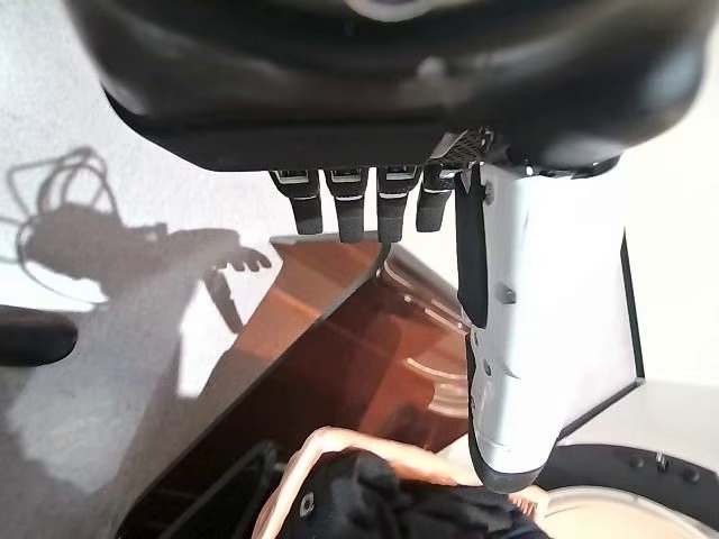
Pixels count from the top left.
Prompt: Depth to point x=620, y=326, please.
Response: ~125.0 centimetres

Prompt: So is point x=157, y=224 further from the camera than 20 centimetres, would you say? (Y/N)
Response: Y

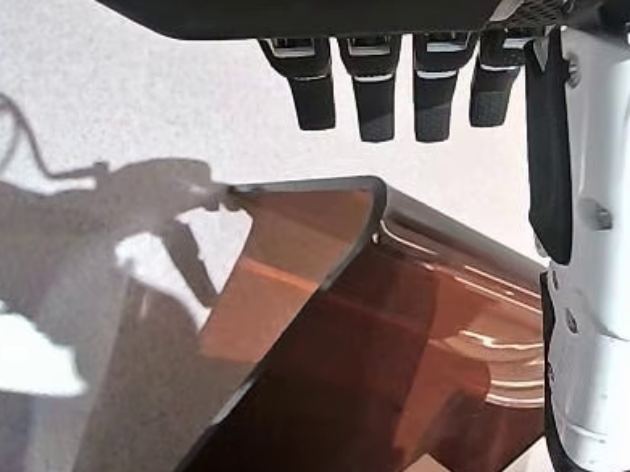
Prompt: Depth to point x=334, y=324, please.
Response: ~32.0 centimetres

Prompt: So is point x=329, y=158 further from the camera than 40 centimetres, would you say? (Y/N)
Response: Y

